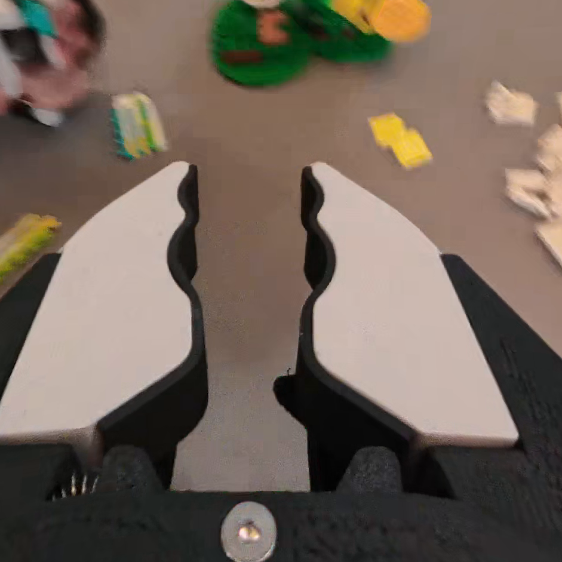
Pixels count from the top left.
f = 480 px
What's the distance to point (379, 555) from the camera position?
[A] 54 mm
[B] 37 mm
[A] 54 mm
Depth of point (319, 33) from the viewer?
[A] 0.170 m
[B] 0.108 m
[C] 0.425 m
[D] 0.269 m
[D] 0.269 m
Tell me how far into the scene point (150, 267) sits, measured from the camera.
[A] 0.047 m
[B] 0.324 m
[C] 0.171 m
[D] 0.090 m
[D] 0.090 m
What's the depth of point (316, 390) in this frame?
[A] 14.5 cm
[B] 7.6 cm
[B] 7.6 cm
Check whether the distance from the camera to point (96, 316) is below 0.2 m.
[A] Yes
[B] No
[A] Yes
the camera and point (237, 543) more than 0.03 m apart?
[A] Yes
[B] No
[A] Yes
